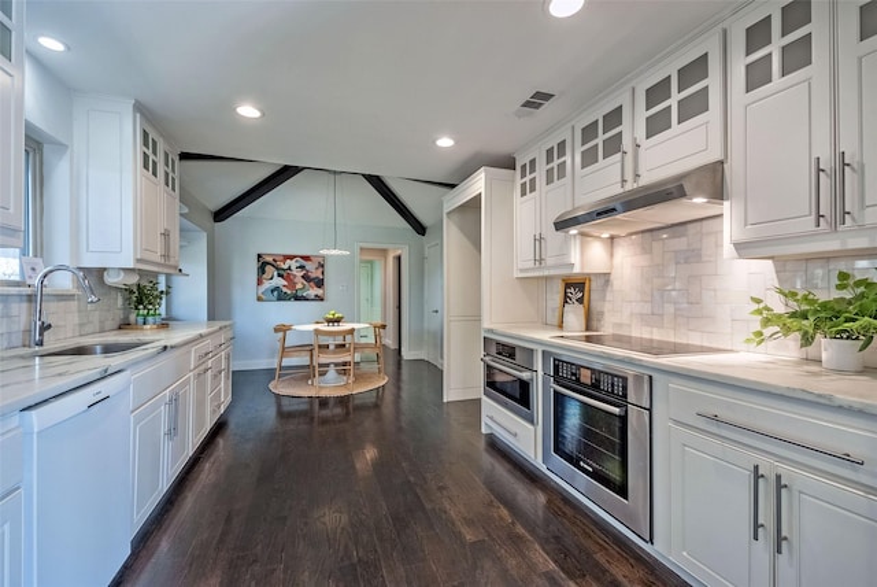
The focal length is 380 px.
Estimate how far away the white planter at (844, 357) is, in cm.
135.9
